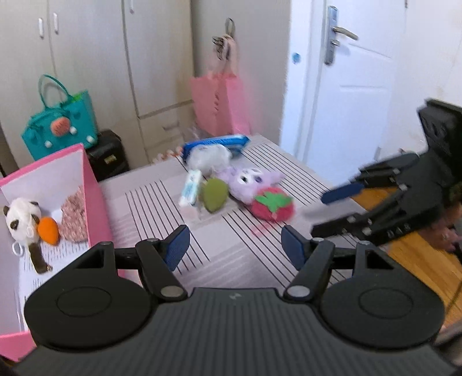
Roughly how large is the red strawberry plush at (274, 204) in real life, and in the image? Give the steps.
Real span ≈ 5.1 cm
Edge pixels: (263, 219), (284, 192)
Apparent span = √((284 - 263)² + (219 - 192)²) = 34 px
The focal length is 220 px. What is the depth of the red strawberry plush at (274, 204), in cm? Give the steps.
Distance = focal length × real span / apparent span = 220 × 5.1 / 34 = 33.0 cm
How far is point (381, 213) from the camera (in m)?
0.156
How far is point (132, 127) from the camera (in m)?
1.015
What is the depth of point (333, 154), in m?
0.957
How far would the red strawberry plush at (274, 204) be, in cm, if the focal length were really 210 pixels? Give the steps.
Distance = focal length × real span / apparent span = 210 × 5.1 / 34 = 31.5 cm
